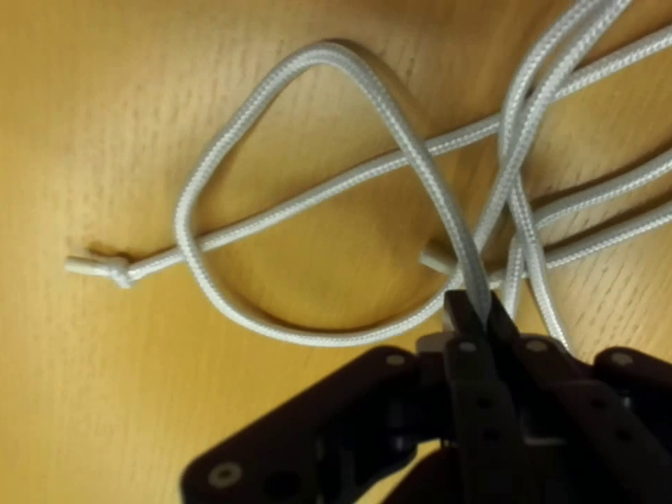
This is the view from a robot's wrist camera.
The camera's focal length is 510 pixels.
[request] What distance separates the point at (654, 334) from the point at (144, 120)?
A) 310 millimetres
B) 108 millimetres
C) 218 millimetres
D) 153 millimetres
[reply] C)
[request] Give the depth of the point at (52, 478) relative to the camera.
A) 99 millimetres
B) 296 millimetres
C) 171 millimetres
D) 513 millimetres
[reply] B)
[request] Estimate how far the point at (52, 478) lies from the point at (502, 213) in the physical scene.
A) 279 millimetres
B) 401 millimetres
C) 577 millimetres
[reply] A)
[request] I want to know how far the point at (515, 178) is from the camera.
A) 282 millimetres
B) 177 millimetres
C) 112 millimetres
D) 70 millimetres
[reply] B)
